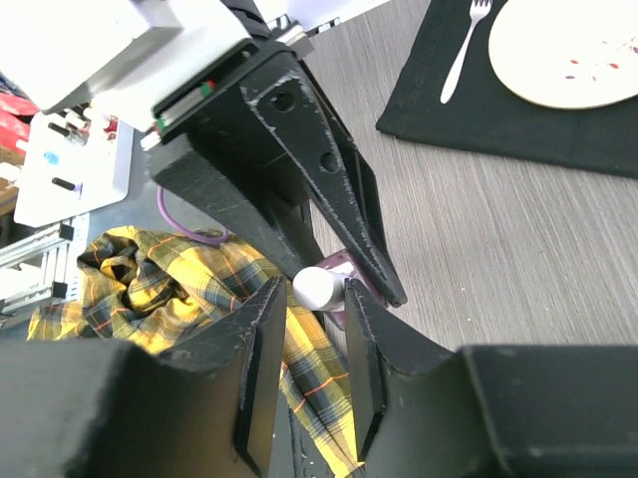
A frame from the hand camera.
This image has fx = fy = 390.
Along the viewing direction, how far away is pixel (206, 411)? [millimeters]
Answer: 54 millimeters
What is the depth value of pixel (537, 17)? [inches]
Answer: 19.0 inches
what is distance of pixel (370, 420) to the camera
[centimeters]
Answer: 6.1 centimeters
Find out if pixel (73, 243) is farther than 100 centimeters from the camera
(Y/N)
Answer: N
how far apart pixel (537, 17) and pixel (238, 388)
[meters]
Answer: 0.588 meters
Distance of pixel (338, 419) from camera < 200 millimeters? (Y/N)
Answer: N
